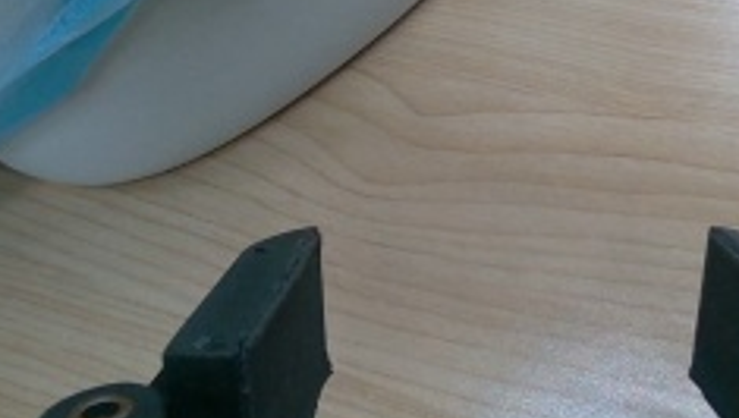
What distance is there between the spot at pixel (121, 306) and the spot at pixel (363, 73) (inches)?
3.5 inches.
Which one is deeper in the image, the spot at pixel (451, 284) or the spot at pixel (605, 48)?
The spot at pixel (605, 48).
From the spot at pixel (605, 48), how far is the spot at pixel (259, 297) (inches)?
5.4 inches.
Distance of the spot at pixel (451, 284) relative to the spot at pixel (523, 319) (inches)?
0.7 inches.
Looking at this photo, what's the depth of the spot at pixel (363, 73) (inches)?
7.7 inches.
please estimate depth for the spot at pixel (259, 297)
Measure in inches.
3.2 inches.
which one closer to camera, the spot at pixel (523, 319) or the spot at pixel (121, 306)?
The spot at pixel (523, 319).
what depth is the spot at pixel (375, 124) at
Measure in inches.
7.2 inches.
